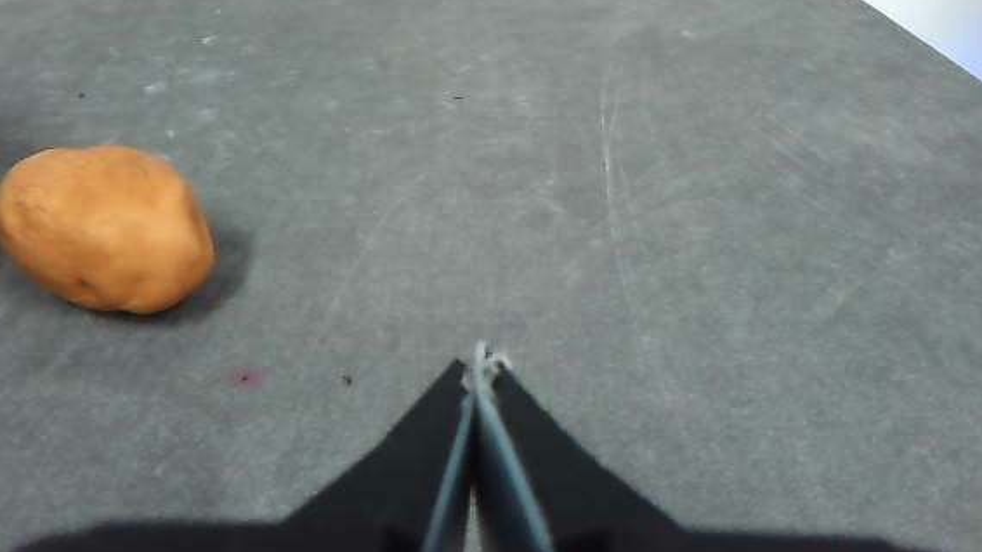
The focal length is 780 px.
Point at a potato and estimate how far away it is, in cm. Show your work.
Position in the image: (103, 230)
Edge pixels: (104, 144), (104, 309)
Size in pixels = 309 - 144 = 165 px
Physical size: about 6.4 cm
Depth = focal length * physical size / size in pixels = 780 * 6.4 / 165 = 30.3 cm
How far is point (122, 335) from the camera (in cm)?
30.4
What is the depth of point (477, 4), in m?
0.650
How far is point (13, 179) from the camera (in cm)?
29.8
